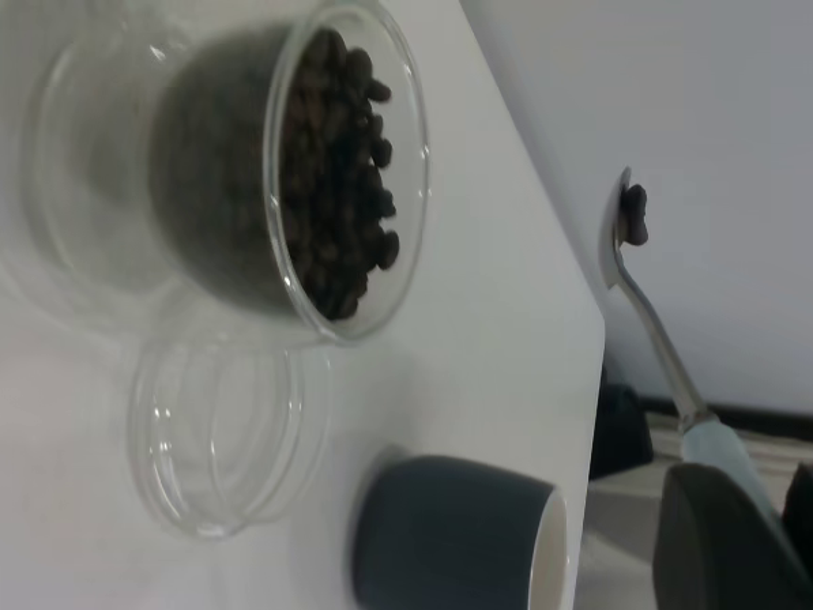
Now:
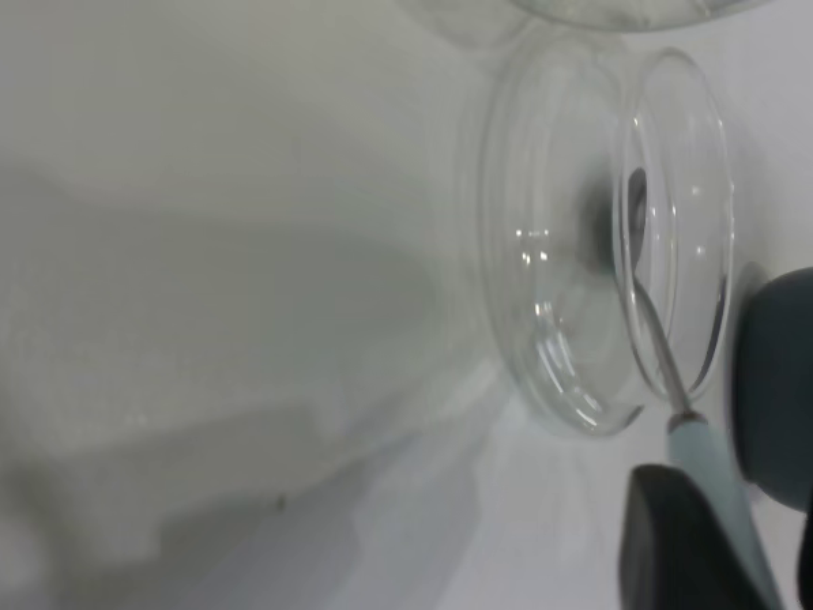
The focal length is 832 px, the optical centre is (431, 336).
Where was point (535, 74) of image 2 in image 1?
[173, 341]
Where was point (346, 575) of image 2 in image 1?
out of view
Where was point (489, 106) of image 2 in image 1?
[126, 366]
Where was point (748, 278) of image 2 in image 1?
[388, 454]
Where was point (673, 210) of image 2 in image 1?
[303, 417]
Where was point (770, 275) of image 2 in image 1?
[411, 453]
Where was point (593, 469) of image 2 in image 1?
[189, 606]
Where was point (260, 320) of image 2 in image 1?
out of view
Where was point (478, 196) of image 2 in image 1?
[106, 424]
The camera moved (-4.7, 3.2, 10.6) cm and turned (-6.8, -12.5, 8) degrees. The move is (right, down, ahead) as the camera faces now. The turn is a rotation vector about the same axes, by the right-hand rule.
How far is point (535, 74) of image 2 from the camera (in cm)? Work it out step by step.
Match in image 1: (173, 341)
Lens distortion: small
Without the rotation = (173, 341) rotated by (6.8, 12.5, -8) degrees = (357, 266)
Disparity in y = 266 - 74 = 192 px
Pixels from centre = 266 - 336 = -70 px
Depth = (focal length * move down - pixels from centre * move ahead) / disparity = (832 * 3.2 - (-70) * 10.6) / 192 = (2662.4 - (-742)) / 192 = 3404.4 / 192 = 17.7 cm
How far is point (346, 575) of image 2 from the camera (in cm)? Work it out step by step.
Match in image 1: out of view, so can't triangulate
Depth ≈ 13.2 cm
